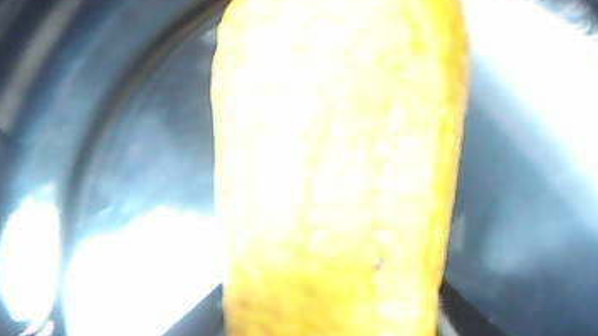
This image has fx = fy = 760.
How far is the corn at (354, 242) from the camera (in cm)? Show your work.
Real span ≈ 3.1 cm
Edge pixels: (224, 242), (447, 242)
Apparent span = 447 - 224 = 223 px
Depth = focal length × real span / apparent span = 760 × 3.1 / 223 = 10.6 cm
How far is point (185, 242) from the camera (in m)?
0.17
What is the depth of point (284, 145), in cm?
10.0
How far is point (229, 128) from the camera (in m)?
0.10
